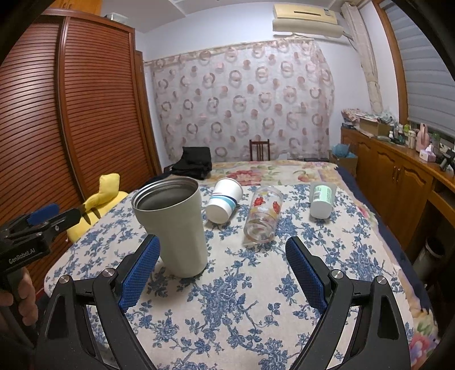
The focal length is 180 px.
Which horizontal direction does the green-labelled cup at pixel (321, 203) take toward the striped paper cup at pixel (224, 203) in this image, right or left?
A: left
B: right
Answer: A
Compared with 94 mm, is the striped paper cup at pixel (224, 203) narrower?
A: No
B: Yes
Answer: B
